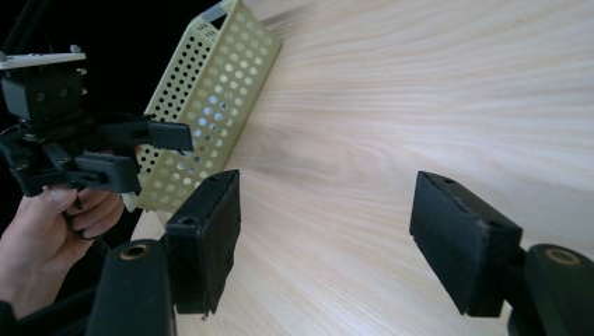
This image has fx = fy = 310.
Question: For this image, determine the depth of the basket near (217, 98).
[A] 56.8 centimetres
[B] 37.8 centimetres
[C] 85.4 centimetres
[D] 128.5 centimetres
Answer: B

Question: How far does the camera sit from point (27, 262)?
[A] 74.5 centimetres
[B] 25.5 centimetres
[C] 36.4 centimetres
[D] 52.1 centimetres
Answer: B

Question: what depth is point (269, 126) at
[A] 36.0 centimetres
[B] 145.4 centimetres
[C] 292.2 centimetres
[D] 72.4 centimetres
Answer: A

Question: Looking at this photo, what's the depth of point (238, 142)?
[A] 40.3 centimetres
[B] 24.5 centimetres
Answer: A

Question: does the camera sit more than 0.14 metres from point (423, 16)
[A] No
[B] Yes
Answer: B

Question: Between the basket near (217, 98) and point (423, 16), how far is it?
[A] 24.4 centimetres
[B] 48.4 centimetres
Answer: A

